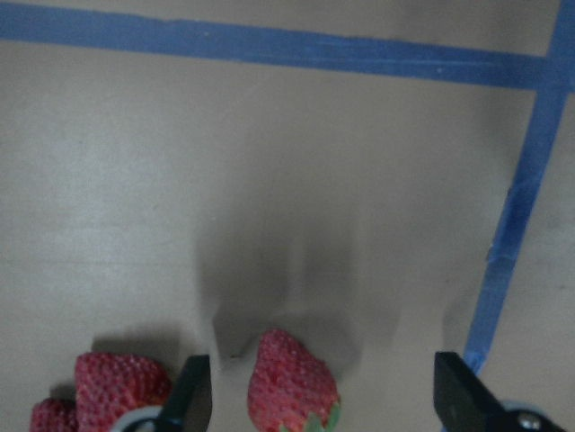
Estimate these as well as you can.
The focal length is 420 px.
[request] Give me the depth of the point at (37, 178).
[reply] about 0.132 meters
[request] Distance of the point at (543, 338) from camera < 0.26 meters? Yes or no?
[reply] yes
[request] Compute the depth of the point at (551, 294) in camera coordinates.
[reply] about 0.155 meters
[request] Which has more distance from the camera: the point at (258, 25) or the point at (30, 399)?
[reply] the point at (30, 399)
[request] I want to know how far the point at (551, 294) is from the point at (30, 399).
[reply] about 0.201 meters
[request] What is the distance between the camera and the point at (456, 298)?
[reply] about 0.154 meters
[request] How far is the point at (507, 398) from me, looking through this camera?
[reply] about 0.170 meters
